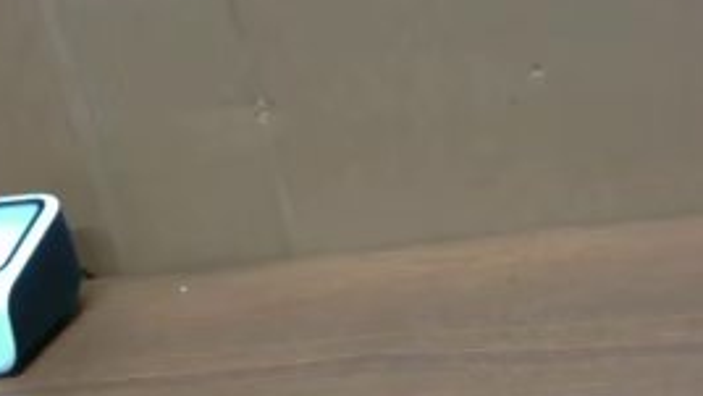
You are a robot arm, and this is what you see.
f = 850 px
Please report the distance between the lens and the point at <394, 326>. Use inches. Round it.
Around 21 in.
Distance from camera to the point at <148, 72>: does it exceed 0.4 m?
Yes.
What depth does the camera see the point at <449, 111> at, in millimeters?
Around 605 mm.
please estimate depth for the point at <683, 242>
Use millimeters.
Around 572 mm.
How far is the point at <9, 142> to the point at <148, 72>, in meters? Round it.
Around 0.14 m.
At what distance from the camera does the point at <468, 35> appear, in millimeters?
Around 585 mm.
